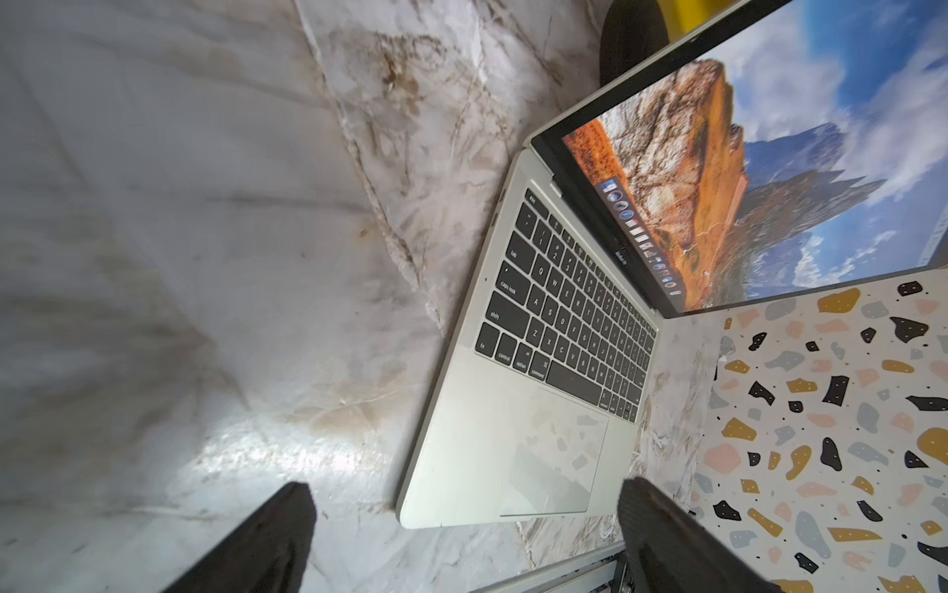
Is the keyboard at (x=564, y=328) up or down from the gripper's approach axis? Down
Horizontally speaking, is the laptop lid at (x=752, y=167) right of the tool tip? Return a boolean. True
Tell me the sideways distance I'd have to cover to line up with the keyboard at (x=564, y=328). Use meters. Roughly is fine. 0.07 meters right
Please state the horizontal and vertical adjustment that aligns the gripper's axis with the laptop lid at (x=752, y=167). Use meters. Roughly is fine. 0.17 meters right / 0.07 meters up
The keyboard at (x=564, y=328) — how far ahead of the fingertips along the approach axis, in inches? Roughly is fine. About 6 inches
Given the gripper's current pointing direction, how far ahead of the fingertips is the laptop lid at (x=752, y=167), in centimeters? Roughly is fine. About 15 centimeters
